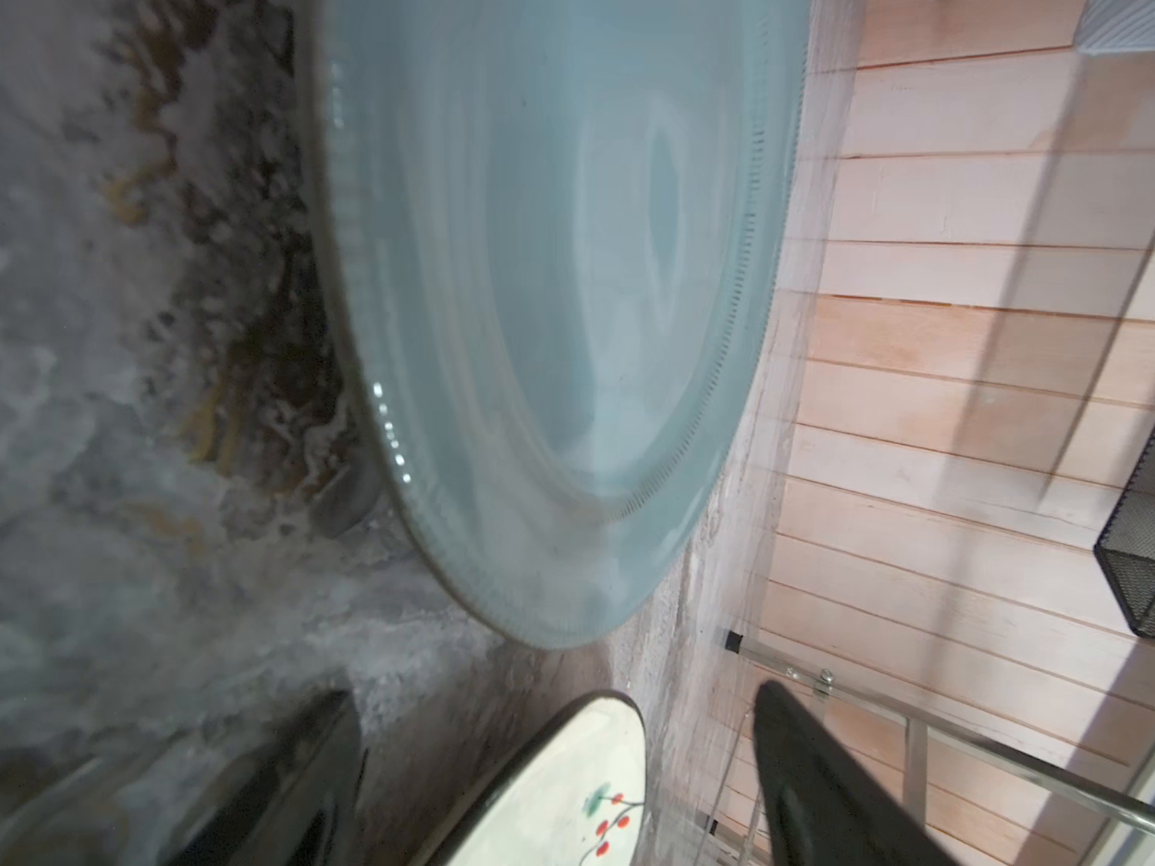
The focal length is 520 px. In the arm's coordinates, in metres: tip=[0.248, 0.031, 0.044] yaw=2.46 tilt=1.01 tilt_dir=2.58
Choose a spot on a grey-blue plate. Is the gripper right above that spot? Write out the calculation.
Grey-blue plate: pixel (552, 101)
Spot straight below the gripper: (435, 637)
Error right in the image ≈ 0.026 m
Error up in the image ≈ 0.097 m
Image right, in the arm's axes = (cos(yaw), sin(yaw)) = (cos(2.46), sin(2.46)) = (-0.777, 0.630)
Image up, in the arm's axes = (-sin(yaw), cos(yaw)) = (-0.630, -0.777)
Move = error right · image right + error up · image up = 0.026 · (-0.777, 0.630) + 0.097 · (-0.630, -0.777) = (-0.081, -0.059) m
New position = tip + move = (0.248, 0.031) + (-0.081, -0.059) = (0.167, -0.028) m
Distance to move = √((-0.081)² + (-0.059)²) = 0.100 m
Lined up (within 0.02 m)? 0.100 ≥ 0.02, so no
